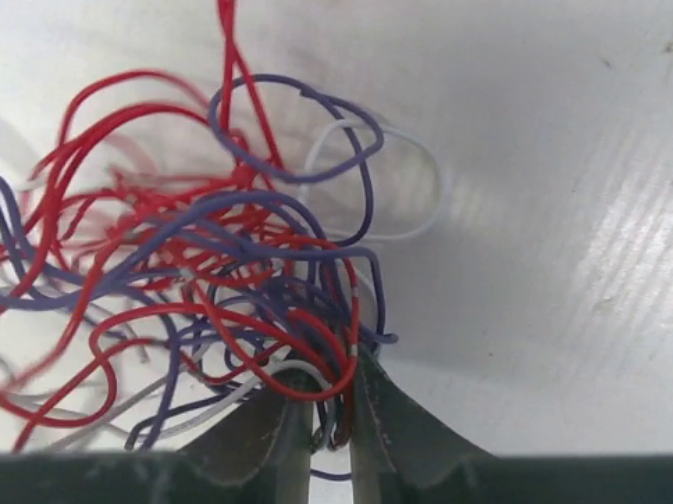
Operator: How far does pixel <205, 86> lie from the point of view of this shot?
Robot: 15.7 cm
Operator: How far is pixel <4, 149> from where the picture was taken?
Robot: 18.2 cm
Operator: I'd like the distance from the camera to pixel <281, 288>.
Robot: 14.0 cm
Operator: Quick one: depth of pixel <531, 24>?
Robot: 13.0 cm
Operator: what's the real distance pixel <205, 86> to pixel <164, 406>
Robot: 10.1 cm
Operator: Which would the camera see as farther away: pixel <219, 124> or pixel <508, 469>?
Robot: pixel <219, 124>
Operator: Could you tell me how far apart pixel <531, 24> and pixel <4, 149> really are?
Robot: 16.6 cm
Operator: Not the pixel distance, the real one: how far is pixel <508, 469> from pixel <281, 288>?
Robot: 11.1 cm
